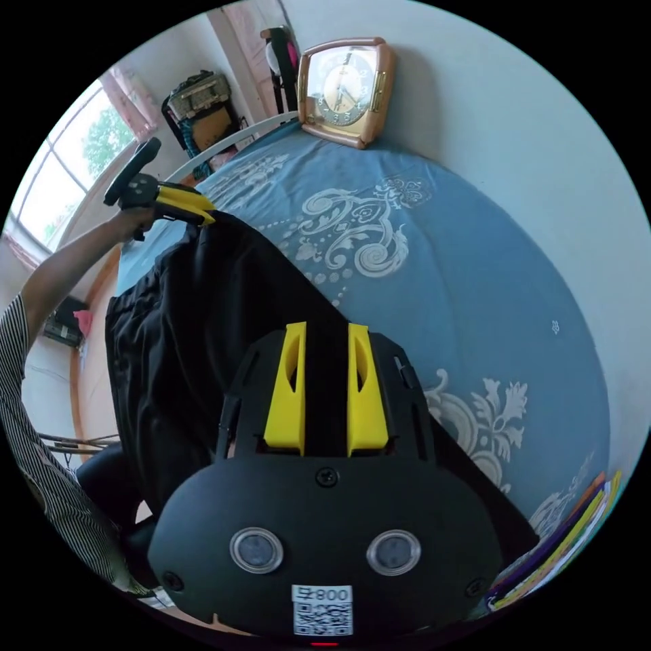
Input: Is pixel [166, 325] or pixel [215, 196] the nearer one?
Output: pixel [166, 325]
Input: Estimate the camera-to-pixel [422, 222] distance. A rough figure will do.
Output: approximately 0.26 m
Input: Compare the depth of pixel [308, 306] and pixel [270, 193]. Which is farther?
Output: pixel [270, 193]
